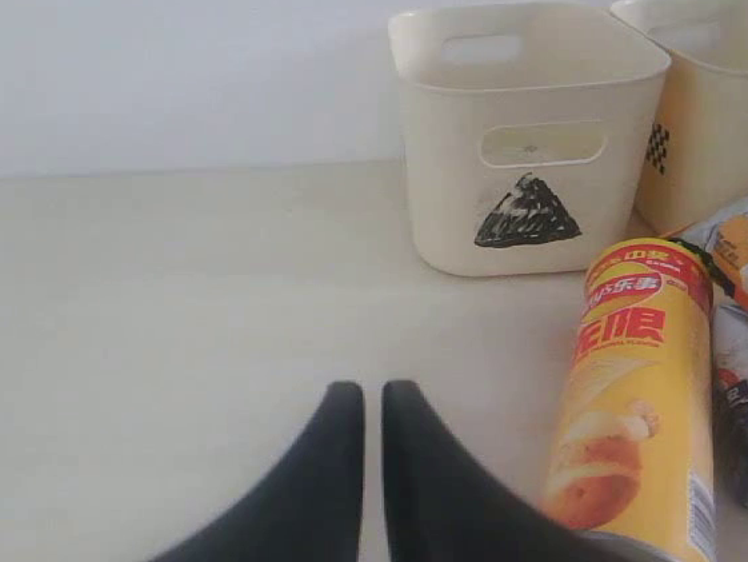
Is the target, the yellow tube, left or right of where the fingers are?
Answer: Right.
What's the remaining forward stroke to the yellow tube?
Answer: 0.134 meters.
